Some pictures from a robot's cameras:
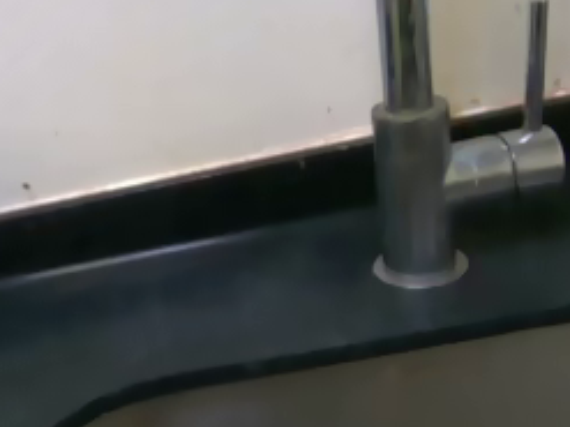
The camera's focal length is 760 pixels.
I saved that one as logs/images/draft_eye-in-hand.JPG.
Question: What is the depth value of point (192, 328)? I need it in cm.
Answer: 41.2 cm

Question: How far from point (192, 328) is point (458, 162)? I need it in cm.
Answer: 16.1 cm

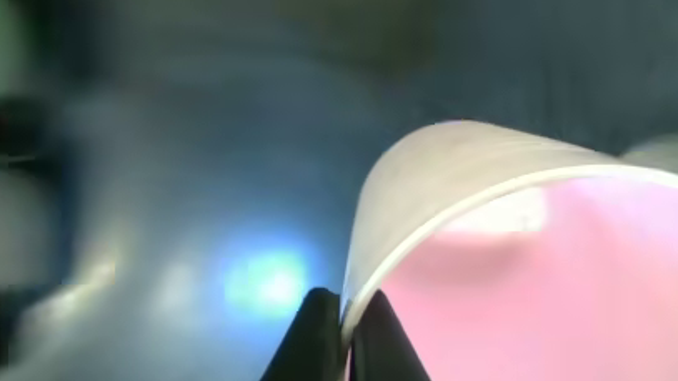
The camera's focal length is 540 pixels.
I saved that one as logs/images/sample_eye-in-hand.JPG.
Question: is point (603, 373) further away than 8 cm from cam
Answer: yes

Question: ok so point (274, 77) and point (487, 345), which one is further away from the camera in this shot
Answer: point (274, 77)

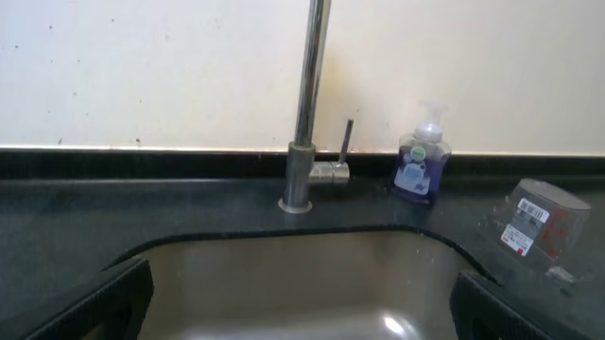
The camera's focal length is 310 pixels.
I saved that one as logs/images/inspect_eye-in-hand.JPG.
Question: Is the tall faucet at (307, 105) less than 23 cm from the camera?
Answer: no

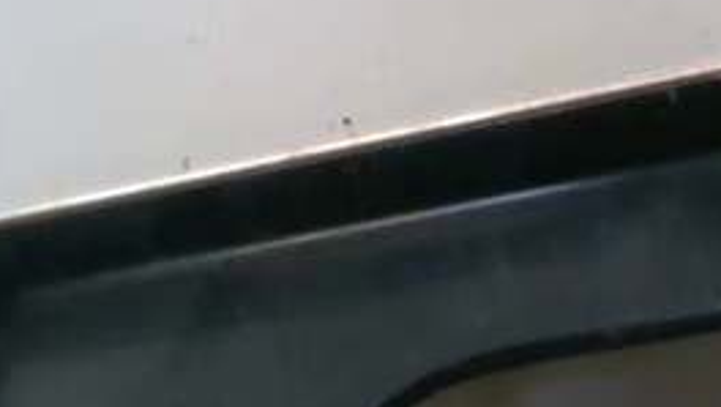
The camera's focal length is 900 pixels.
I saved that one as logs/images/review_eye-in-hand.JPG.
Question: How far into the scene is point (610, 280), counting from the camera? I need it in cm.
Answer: 40.0 cm

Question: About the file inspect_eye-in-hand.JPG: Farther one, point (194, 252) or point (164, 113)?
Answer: point (164, 113)

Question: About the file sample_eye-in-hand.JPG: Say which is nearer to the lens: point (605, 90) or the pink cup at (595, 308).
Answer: the pink cup at (595, 308)

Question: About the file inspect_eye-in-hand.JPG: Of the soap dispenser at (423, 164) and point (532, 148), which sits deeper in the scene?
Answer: point (532, 148)

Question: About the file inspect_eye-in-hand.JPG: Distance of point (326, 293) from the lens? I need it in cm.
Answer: 45.0 cm

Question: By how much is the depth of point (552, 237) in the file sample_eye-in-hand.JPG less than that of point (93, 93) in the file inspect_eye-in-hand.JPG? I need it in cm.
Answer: 26.2 cm

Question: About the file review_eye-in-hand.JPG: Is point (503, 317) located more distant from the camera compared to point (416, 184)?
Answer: no

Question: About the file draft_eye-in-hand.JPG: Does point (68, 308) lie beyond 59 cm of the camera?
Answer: no

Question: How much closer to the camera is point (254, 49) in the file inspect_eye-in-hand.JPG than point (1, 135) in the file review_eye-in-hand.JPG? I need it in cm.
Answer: 10.1 cm

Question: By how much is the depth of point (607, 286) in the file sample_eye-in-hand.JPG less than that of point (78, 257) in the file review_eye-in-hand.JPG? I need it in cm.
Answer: 42.1 cm

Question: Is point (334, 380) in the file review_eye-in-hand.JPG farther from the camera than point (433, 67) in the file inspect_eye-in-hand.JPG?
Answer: no

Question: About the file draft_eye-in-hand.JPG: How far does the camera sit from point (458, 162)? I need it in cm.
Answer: 41.2 cm

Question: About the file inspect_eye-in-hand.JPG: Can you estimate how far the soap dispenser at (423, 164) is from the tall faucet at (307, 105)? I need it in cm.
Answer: 21.7 cm

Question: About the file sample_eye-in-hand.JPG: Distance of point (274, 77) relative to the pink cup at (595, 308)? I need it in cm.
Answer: 17.8 cm

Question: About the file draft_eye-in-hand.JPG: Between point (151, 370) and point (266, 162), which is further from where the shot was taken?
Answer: point (266, 162)

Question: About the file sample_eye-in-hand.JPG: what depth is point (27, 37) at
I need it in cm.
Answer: 22.7 cm

